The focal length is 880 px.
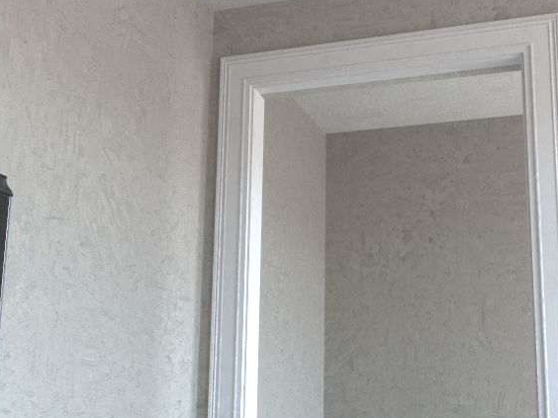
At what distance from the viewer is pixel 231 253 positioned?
4.96m

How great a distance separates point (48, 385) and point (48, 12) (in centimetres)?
157

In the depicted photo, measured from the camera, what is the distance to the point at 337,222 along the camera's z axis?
24.0ft

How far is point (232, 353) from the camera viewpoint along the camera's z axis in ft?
15.8

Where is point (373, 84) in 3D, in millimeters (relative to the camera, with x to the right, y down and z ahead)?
(546, -719, 5084)

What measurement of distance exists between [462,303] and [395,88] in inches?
69.0

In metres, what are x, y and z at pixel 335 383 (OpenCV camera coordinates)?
(0.46, 1.41, 6.99)

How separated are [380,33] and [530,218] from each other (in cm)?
138

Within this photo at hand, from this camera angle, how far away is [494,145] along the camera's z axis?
23.0 feet

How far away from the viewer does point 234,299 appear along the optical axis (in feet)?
16.0

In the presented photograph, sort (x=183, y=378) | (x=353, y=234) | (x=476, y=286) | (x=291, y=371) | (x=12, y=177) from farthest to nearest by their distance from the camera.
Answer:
(x=353, y=234) > (x=476, y=286) > (x=291, y=371) > (x=183, y=378) > (x=12, y=177)

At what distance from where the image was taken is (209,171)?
16.9 feet

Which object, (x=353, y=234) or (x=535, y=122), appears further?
(x=353, y=234)

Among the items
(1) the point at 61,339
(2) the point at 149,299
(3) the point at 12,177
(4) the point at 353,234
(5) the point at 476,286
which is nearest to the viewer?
(3) the point at 12,177

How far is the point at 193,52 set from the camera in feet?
16.8

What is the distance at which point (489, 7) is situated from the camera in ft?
15.8

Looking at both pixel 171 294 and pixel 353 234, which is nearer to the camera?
pixel 171 294

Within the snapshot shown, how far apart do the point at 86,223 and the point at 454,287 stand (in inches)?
147

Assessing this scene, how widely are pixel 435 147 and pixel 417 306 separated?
1.32 m

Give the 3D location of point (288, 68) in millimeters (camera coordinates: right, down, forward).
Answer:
(55, -814, 5119)

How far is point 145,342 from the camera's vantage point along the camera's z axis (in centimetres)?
433

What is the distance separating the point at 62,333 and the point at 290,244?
3001 mm

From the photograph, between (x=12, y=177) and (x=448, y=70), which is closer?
(x=12, y=177)
